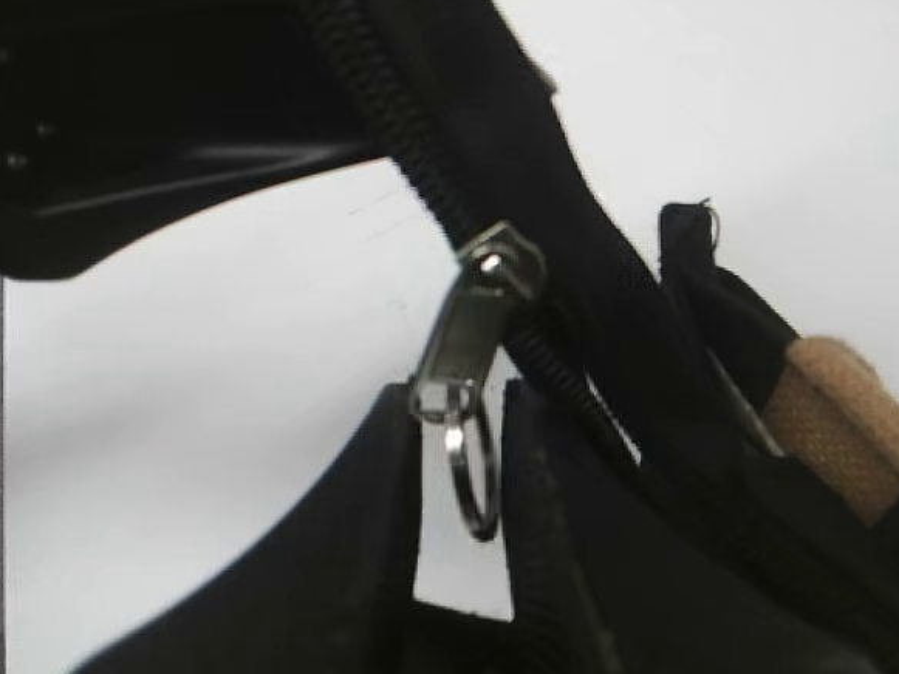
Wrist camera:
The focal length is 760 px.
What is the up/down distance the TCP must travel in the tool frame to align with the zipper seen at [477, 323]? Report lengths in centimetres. 2.5 up
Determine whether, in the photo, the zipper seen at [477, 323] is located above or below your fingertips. above
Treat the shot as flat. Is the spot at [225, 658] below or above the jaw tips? below
